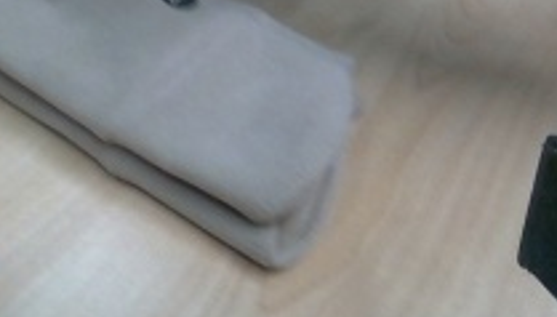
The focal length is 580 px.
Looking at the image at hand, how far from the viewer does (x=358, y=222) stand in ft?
0.603

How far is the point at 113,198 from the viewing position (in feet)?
0.564

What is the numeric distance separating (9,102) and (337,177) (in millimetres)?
117

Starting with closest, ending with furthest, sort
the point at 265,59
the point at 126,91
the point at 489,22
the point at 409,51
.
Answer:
the point at 126,91 → the point at 265,59 → the point at 409,51 → the point at 489,22

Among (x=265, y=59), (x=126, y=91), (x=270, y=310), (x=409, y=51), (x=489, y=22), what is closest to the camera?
(x=270, y=310)

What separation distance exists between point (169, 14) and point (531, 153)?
0.140m

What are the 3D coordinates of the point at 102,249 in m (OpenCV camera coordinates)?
(-0.049, 0.025, 0.158)

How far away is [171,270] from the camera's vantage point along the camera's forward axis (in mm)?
157

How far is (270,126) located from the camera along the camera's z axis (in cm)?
18.4

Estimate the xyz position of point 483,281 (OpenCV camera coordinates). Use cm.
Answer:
(5.8, 3.5, 17.6)

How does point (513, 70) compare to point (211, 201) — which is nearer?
point (211, 201)

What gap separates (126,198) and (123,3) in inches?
2.81

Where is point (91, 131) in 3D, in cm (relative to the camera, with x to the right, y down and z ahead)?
(-6.0, -0.9, 17.9)

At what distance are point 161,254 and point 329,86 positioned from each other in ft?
0.278

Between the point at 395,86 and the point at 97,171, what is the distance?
12.6 cm

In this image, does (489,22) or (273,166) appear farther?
(489,22)

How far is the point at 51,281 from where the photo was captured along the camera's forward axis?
148 millimetres

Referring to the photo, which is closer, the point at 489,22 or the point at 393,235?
the point at 393,235

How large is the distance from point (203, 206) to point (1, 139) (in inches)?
2.85

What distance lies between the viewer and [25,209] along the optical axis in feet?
0.533

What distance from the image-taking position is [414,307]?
16.5cm

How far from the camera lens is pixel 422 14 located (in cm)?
29.1

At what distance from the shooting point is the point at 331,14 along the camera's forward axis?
277mm
